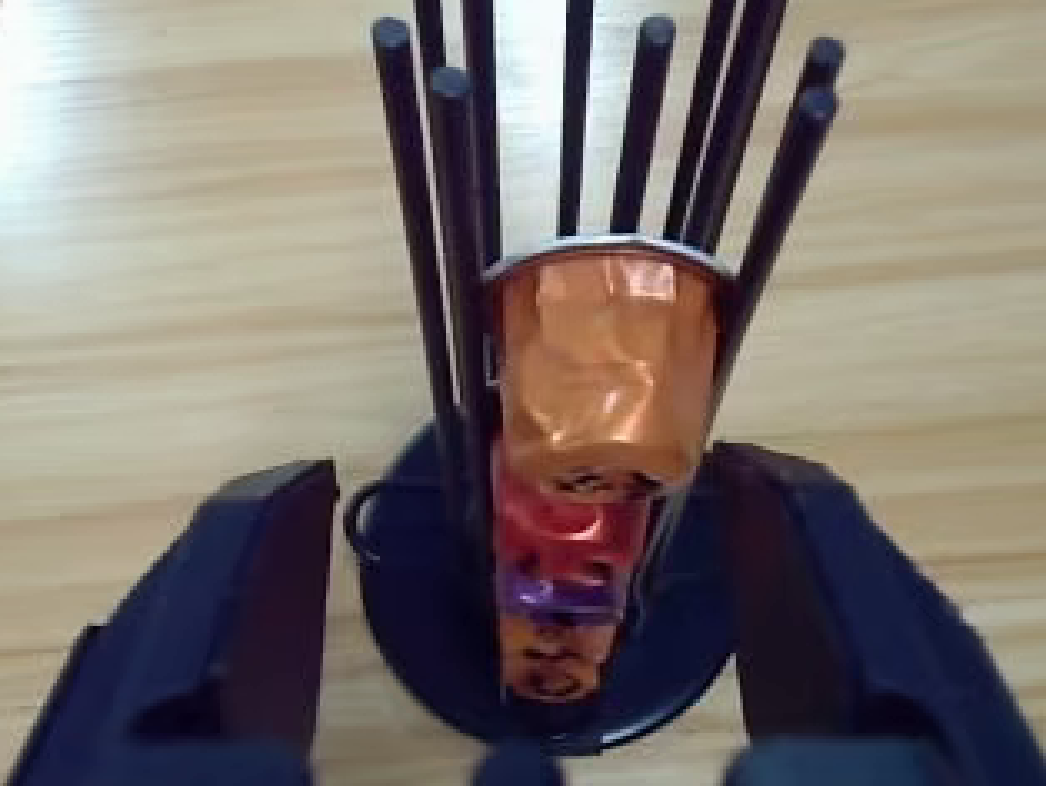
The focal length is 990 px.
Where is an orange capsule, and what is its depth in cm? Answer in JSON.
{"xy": [607, 324], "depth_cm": 10.6}
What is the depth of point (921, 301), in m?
0.32
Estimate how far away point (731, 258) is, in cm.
32.4
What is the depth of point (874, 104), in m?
0.35
